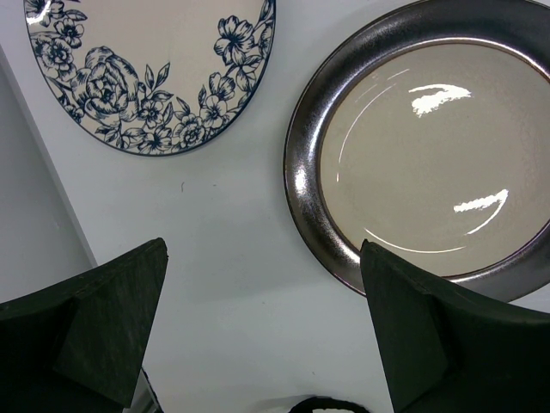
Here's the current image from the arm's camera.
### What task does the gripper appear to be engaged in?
Apparently handling or arranging plates

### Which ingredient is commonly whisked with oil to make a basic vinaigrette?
Vinegar

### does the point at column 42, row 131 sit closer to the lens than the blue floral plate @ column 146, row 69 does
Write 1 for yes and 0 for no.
0

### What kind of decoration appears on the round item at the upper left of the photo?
It has a dark blue pattern of flowers and leaves around its edge on a cream background.

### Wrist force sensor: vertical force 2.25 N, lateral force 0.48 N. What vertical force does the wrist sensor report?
2.25 N

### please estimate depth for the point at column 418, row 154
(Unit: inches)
10.3 in.

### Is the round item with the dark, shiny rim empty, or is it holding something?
It is empty.

